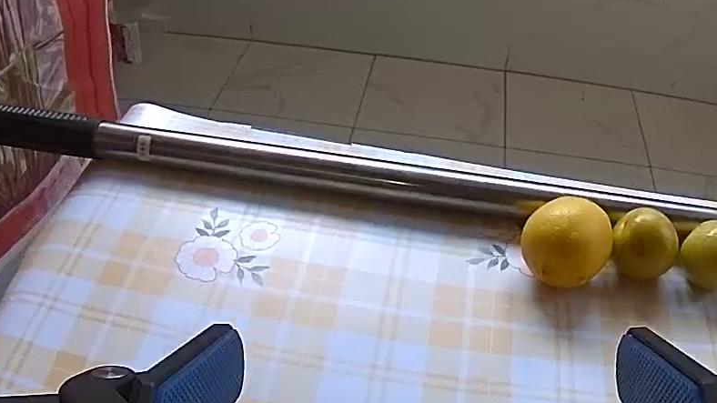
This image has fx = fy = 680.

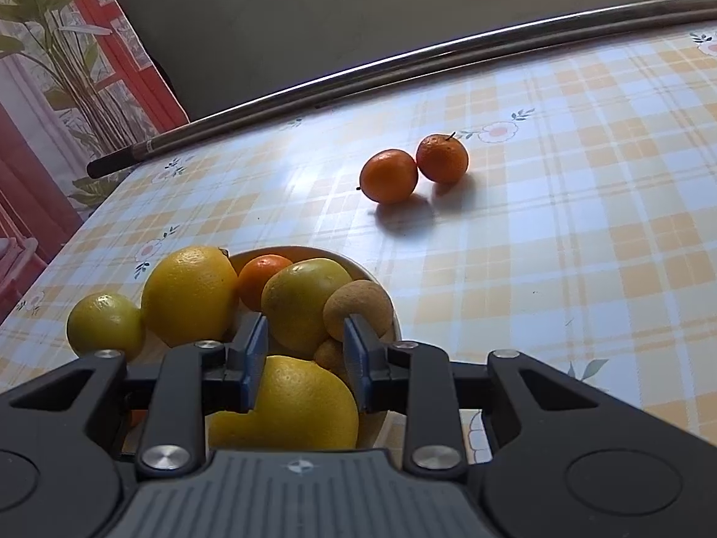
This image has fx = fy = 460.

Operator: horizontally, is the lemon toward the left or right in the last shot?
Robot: left
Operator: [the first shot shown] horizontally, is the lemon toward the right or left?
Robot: right
